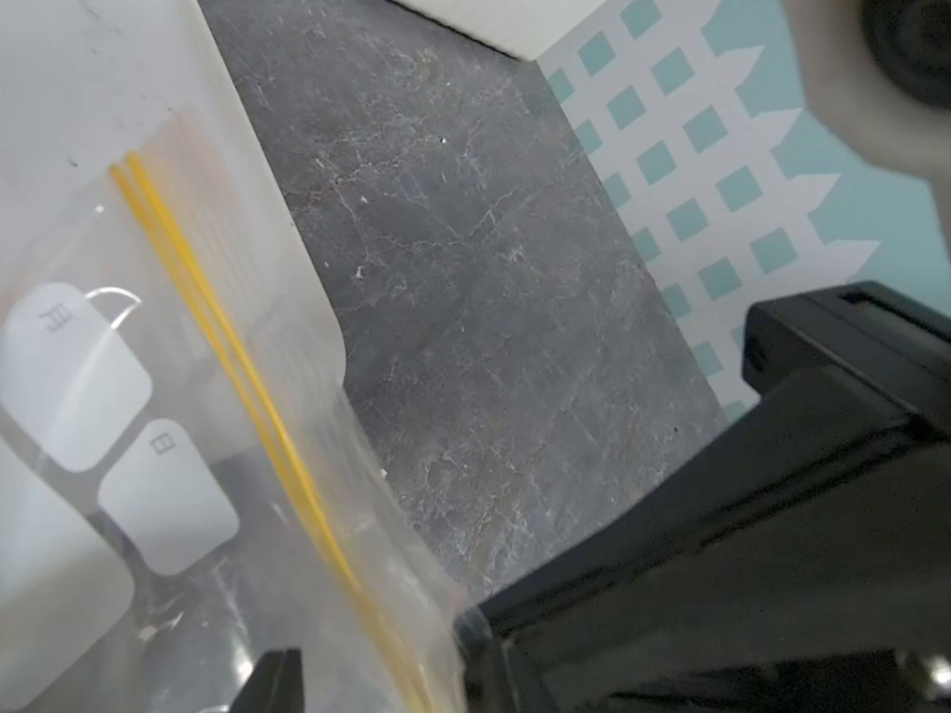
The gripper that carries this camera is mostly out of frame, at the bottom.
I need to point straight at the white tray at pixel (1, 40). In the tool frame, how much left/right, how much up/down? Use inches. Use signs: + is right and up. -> [-5, 3]
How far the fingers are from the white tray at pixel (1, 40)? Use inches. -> 9
